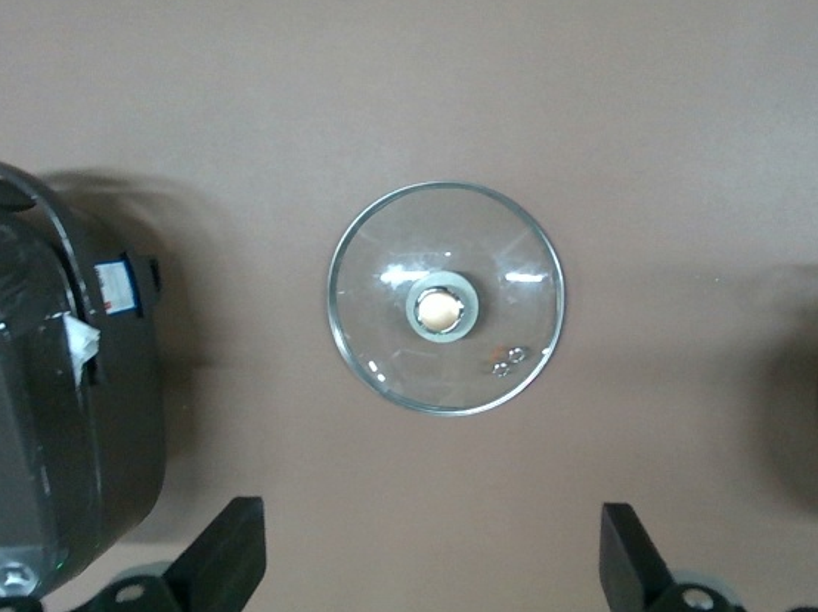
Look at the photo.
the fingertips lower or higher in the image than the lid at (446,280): Lower.
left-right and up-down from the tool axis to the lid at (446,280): 0.5 in left, then 2.5 in up.
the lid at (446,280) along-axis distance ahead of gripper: 15.2 in.
